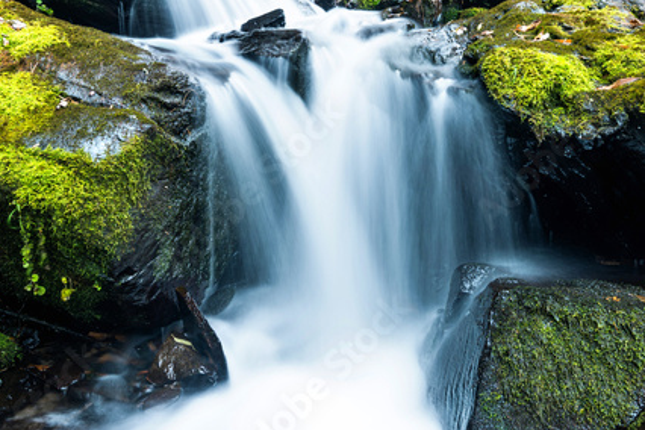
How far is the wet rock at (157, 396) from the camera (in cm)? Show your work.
Edges: (137, 404), (182, 392)
Real span ≈ 35.2 cm
Span in pixels = sqrt((182 - 137)^2 + (404 - 392)^2) = 47 px
Focal length ≈ 400 px
Distance = focal length * real span / span in pixels = 400 * 35.2 / 47 = 299.6 cm
